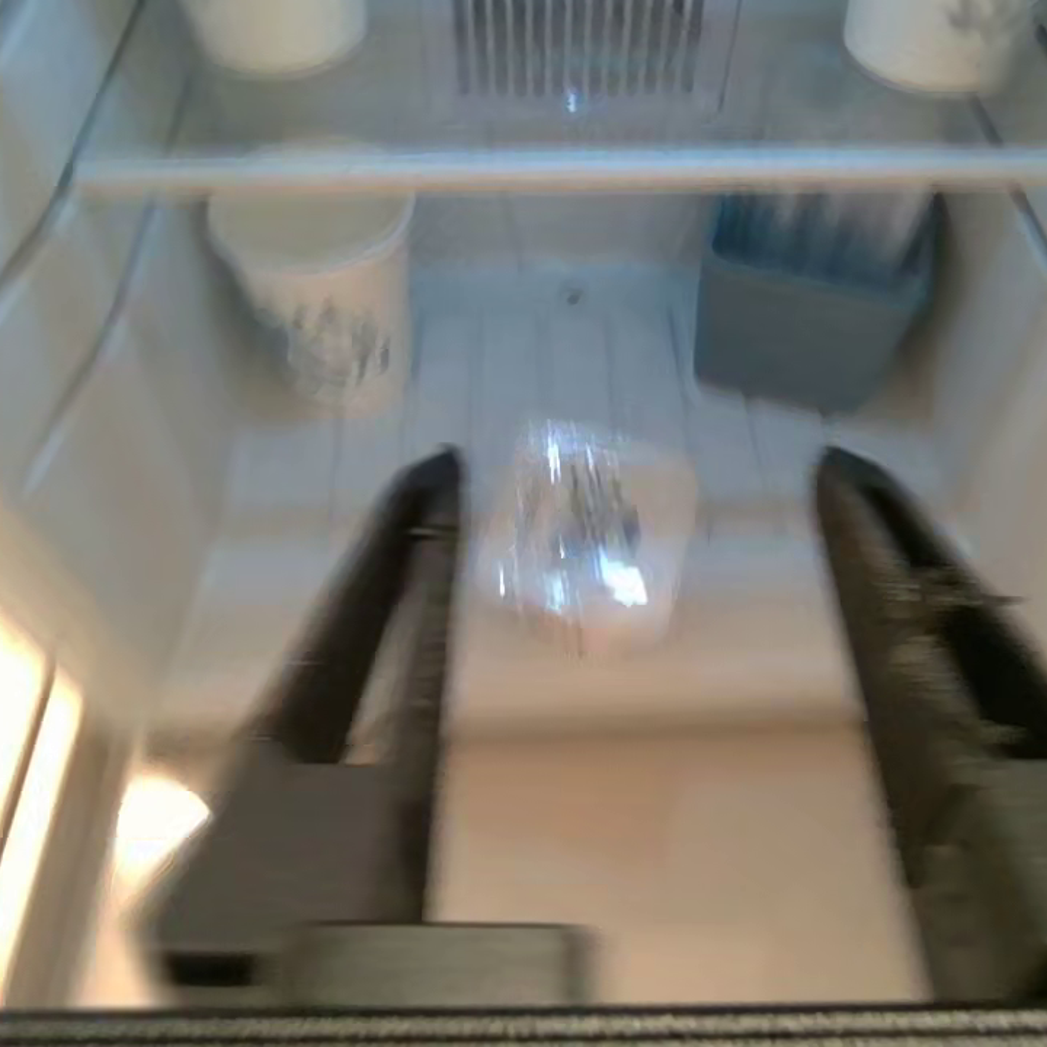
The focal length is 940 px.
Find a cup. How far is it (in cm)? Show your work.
Position in the image: (582, 532)
Edge pixels: (507, 520), (682, 564)
Size in pixels = √((682 - 507)² + (564 - 520)²) = 180 px
Physical size ≈ 5.9 cm
Depth = focal length · physical size / size in pixels = 940 · 5.9 / 180 = 30.8 cm
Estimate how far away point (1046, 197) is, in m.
0.29
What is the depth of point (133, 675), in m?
0.32
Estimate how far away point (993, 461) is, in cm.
34.5
